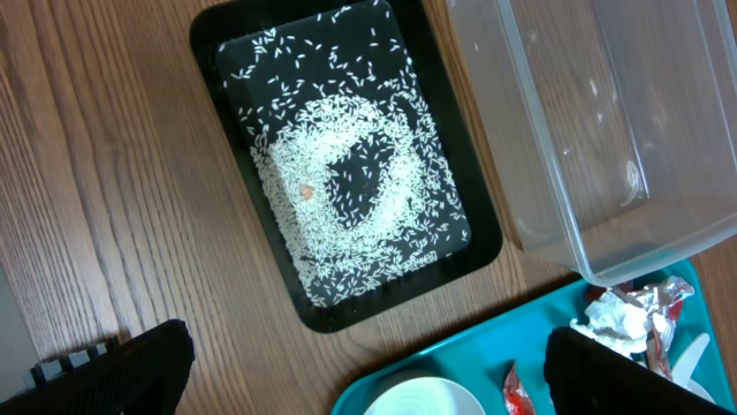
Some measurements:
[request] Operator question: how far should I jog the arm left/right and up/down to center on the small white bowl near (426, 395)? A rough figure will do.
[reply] 55 mm right, 244 mm down
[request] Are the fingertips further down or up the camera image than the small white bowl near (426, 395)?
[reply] up
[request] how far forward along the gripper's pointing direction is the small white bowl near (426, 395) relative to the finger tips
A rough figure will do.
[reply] 170 mm
